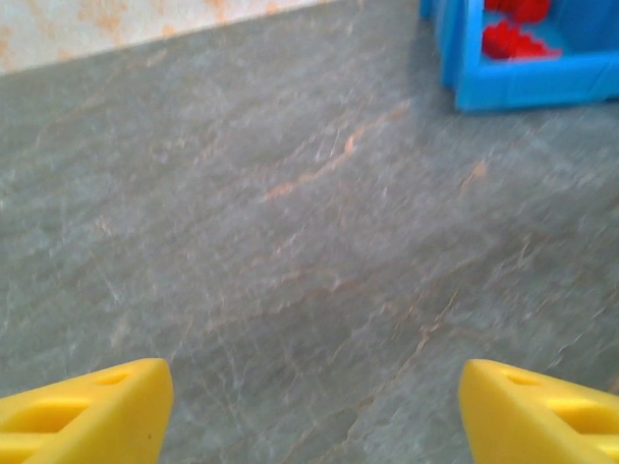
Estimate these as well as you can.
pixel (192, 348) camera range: 27 cm
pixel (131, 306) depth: 29 cm
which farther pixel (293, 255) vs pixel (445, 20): Pixel (445, 20)
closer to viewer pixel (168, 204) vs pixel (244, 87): Pixel (168, 204)
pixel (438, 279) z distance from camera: 28 cm
